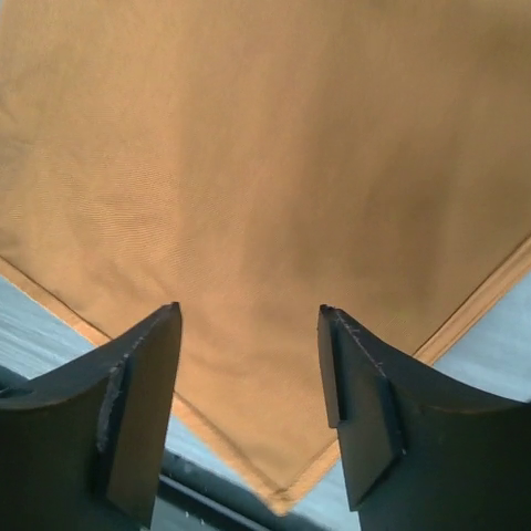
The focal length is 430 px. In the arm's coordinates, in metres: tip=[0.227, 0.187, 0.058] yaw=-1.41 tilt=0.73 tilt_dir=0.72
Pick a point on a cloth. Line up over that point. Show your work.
Cloth: pixel (252, 163)
Going straight down, the gripper lands at: (296, 280)
Offset right in the picture ≈ -0.020 m
Offset up in the picture ≈ 0.050 m
Picture right, in the arm's axes = (cos(yaw), sin(yaw)) = (cos(-1.41), sin(-1.41)) = (0.160, -0.987)
Picture up, in the arm's axes = (-sin(yaw), cos(yaw)) = (0.987, 0.160)
Move = offset right × picture right + offset up × picture up = -0.020 × (0.160, -0.987) + 0.050 × (0.987, 0.160) = (0.046, 0.028) m
New position = tip + move = (0.227, 0.187) + (0.046, 0.028) = (0.273, 0.215) m
Length of the move = √(0.046² + 0.028²) = 0.054 m
Lined up already (within 0.02 m)? 0.054 ≥ 0.02, so no
